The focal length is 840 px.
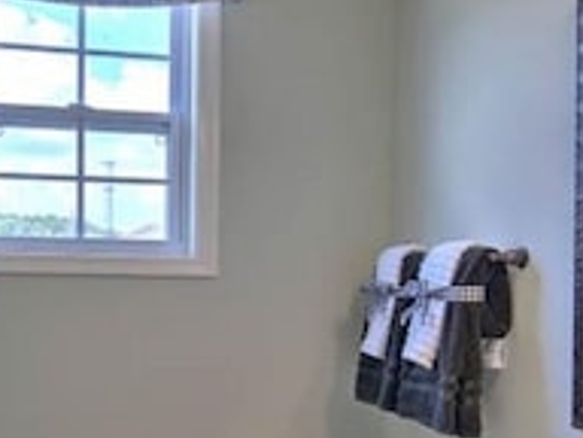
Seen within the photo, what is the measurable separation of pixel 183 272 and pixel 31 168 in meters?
0.52

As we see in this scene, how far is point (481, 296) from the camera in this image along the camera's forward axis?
1835 millimetres

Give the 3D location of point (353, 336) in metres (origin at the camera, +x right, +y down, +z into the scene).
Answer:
(0.18, 0.36, 2.52)

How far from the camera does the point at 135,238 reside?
7.92 ft

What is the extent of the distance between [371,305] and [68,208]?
91cm

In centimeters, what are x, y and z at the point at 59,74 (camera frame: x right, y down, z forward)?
(-67, -40, 241)

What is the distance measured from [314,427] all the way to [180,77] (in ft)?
3.64

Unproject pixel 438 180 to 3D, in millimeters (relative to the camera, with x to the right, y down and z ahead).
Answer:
(388, -93, 2281)

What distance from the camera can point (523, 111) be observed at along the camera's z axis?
1896 millimetres

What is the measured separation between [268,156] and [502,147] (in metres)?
0.76

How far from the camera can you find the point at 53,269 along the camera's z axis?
2285 mm

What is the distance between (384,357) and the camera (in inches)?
83.4

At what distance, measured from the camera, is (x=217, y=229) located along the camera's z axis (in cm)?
242

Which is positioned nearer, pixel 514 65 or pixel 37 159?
pixel 514 65

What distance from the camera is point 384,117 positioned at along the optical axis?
259cm

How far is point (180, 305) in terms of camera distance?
2383 millimetres

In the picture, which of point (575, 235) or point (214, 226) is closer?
point (575, 235)

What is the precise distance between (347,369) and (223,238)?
0.55 metres

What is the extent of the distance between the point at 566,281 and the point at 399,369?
0.51m

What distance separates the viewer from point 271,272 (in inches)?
97.1
